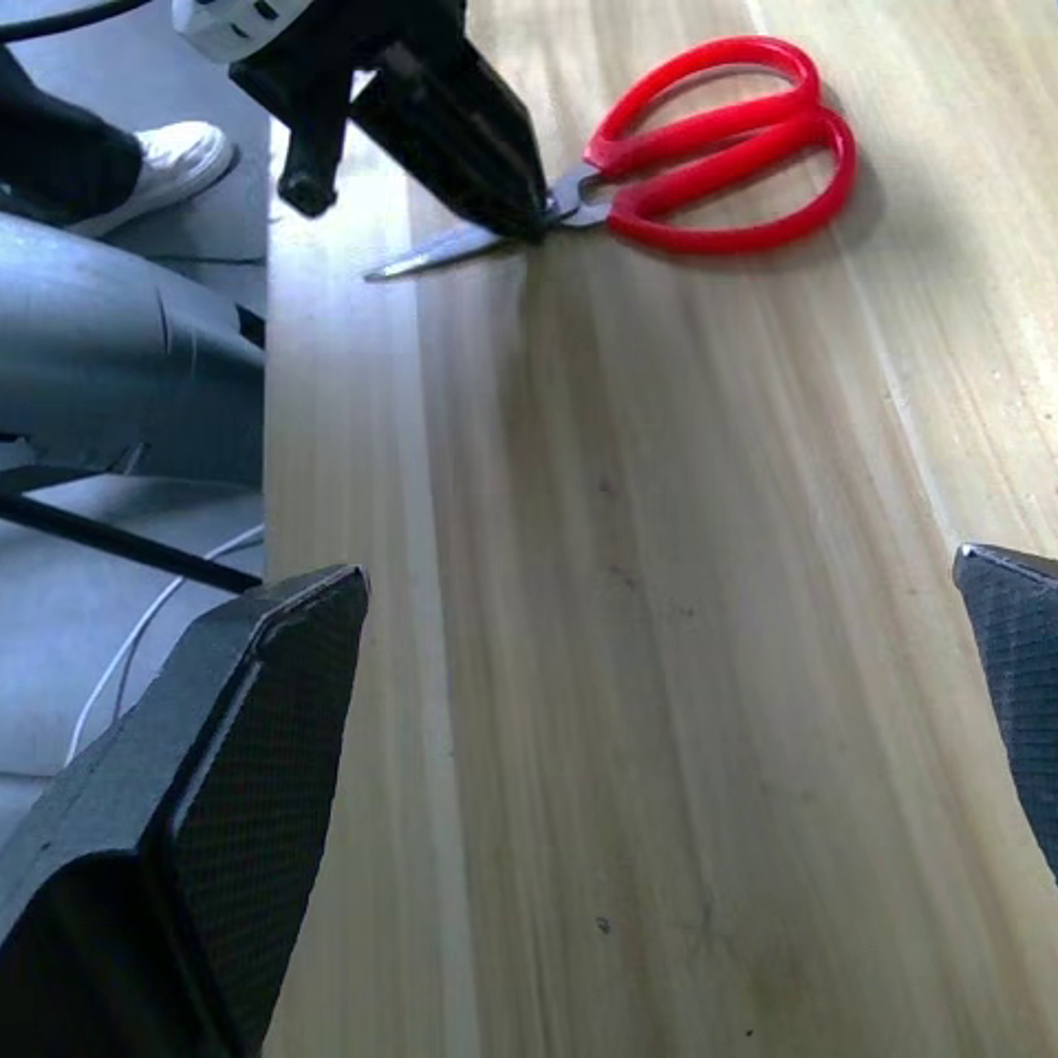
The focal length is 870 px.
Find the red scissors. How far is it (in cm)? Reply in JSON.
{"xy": [757, 133], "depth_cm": 30.0}
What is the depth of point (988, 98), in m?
0.292
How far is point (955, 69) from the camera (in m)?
0.300
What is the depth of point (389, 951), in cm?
21.7
